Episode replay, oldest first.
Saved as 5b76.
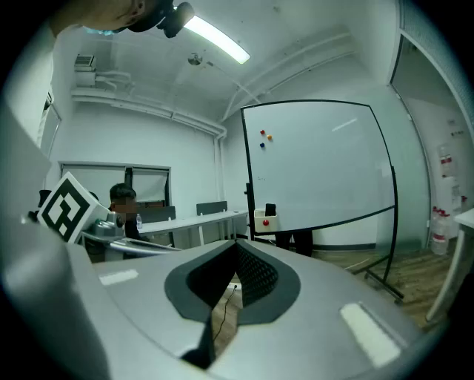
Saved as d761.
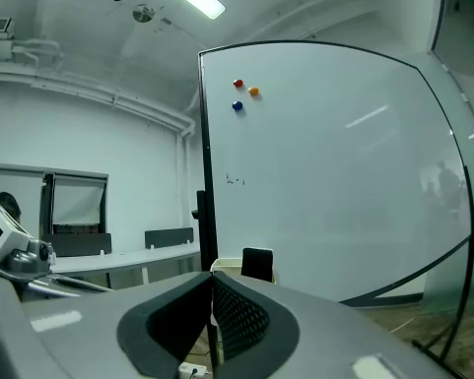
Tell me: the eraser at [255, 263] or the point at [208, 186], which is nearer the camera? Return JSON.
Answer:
{"result": "eraser at [255, 263]"}
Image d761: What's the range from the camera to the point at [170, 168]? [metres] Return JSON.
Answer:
{"result_m": 2.28}
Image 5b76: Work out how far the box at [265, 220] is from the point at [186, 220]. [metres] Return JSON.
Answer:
{"result_m": 1.72}
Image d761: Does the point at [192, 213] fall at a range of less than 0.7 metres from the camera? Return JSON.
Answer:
{"result": true}
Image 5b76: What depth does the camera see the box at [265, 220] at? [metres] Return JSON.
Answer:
{"result_m": 0.54}
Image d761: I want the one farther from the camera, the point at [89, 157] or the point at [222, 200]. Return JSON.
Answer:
{"result": "point at [89, 157]"}
